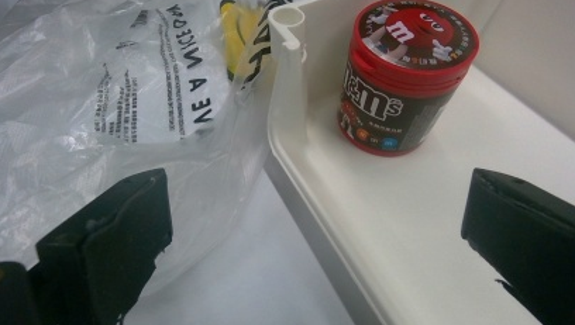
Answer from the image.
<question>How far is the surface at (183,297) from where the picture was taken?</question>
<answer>15.9 centimeters</answer>
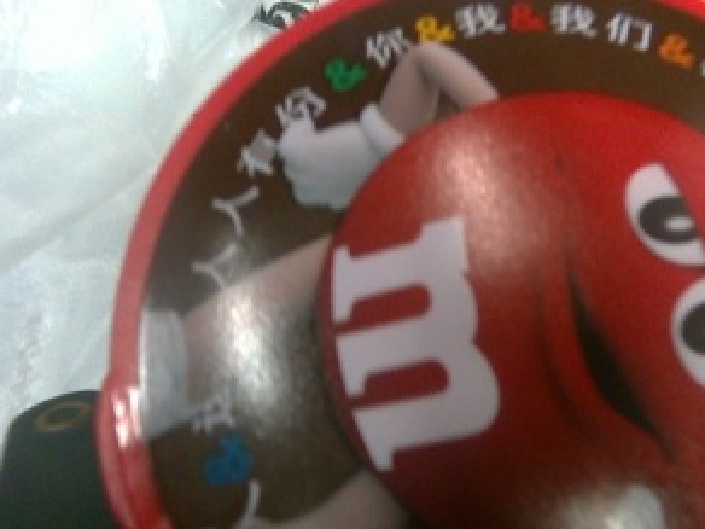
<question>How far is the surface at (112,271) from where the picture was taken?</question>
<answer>11.6 centimeters</answer>
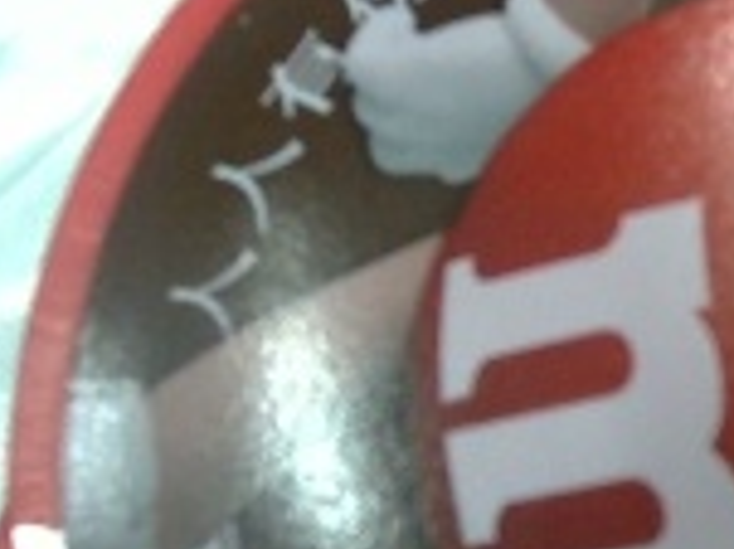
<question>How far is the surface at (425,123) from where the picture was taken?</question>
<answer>3.8 centimeters</answer>
